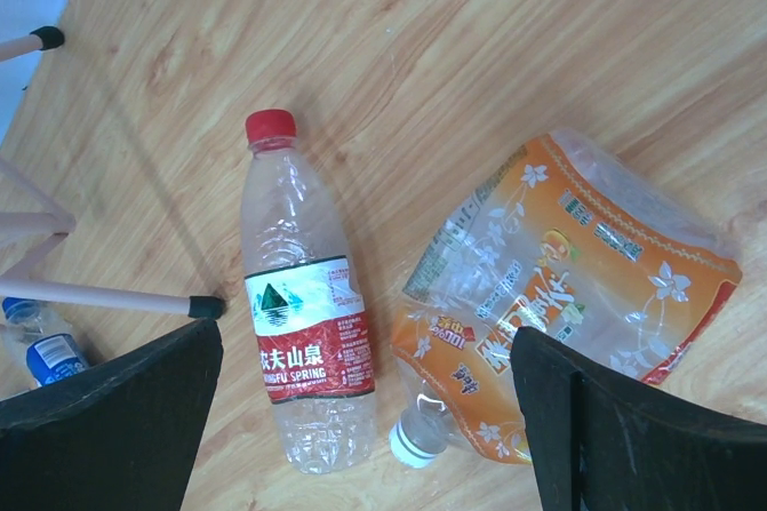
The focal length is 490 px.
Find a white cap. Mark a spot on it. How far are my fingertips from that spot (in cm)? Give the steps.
Where the fingertips would meet: at (364, 331), depth ≈ 14.9 cm
White cap: at (410, 456), depth ≈ 27.8 cm
Forward = object depth - fingertip depth = 27.8 - 14.9 = 12.9 cm
Right of the fingertips ≈ 2.1 cm
Down from the fingertips ≈ 8.7 cm
Total distance = √(forward² + right² + down²) = √(12.9² + 2.1² + 8.7²) = 15.7 cm
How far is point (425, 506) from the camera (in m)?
0.316
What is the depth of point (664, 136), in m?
0.232
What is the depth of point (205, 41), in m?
0.382
